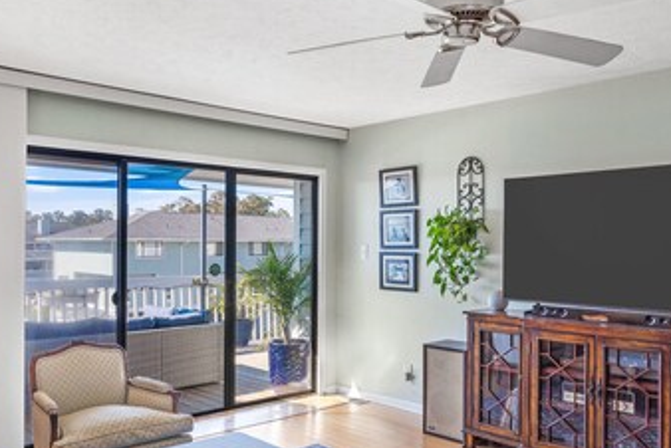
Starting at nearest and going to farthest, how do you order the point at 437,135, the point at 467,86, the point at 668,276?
the point at 668,276, the point at 467,86, the point at 437,135

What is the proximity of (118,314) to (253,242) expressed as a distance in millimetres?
1327

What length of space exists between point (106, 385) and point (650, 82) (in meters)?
3.63

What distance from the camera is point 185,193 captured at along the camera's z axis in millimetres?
4921

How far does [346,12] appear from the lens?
9.64 ft

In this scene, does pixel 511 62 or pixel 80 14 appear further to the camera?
pixel 511 62

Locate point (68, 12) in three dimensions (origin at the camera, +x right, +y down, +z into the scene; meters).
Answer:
(-1.21, -0.95, 2.92)

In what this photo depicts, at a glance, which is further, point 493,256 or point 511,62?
point 493,256

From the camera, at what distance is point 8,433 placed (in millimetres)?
3787

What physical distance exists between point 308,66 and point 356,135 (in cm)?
200

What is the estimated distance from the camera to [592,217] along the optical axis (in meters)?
3.86

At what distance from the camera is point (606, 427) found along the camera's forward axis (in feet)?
11.7

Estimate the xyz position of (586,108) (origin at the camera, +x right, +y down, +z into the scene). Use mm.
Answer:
(1617, -741, 4214)

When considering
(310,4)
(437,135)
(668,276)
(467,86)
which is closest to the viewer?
(310,4)

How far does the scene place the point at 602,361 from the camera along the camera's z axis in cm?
359

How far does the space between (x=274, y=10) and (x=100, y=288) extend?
2.49 m

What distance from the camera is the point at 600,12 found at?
2991 millimetres

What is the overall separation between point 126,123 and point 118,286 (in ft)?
3.76

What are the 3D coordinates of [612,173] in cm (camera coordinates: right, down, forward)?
(161, -29, 379)

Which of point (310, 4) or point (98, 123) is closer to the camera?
point (310, 4)

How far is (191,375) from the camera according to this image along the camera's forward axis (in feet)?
16.3

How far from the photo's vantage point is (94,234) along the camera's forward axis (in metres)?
4.40

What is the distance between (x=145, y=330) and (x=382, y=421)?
194 centimetres
